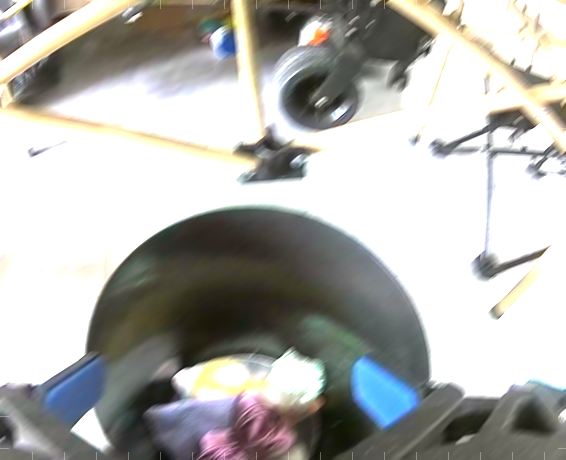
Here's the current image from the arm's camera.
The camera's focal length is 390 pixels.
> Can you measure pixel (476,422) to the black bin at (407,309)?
~7.1 inches
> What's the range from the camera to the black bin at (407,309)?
~10.2 inches
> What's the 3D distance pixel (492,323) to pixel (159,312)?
~21.0 inches
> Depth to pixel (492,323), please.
~22.7 inches
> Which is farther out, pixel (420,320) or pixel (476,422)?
pixel (420,320)
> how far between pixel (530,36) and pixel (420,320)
~18.4 inches
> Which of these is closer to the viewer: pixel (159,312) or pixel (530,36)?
pixel (159,312)
